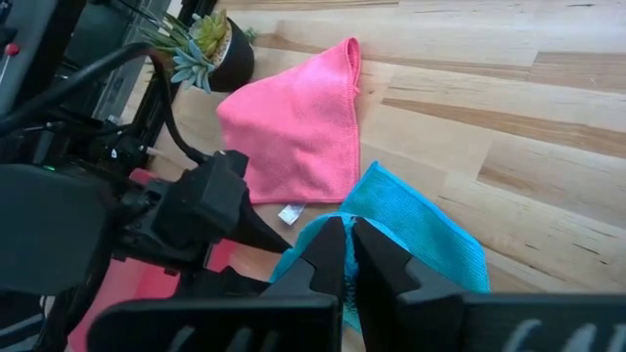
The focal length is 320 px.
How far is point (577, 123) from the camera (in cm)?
22.7
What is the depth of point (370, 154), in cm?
31.8
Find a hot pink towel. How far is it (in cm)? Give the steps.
Pixel: (288, 116)
Opposite edges: (289, 69), (289, 201)
Apparent span = 201 - 69 = 132 px
Actual span: about 15.7 cm
Depth = focal length * actual span / apparent span = 320 * 15.7 / 132 = 38.1 cm
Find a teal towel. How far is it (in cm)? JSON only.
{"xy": [421, 240], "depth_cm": 26.0}
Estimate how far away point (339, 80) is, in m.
0.34
